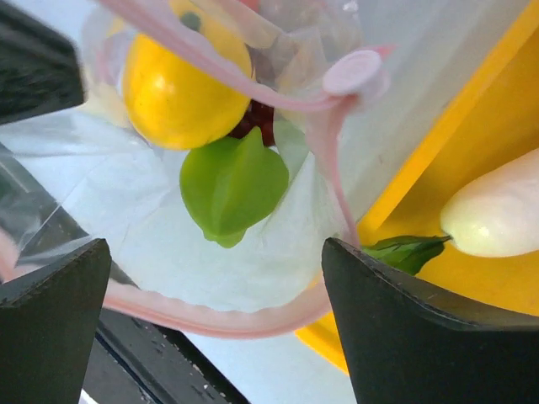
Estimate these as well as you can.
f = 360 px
**Would the left arm have the shorter reach to the white radish located at (507, 214), if arms stood at the photo's left and right edges?**
no

**If the white radish located at (507, 214) were moved across to the opposite side of the gripper, which way would it go in the image, left or right?**
left

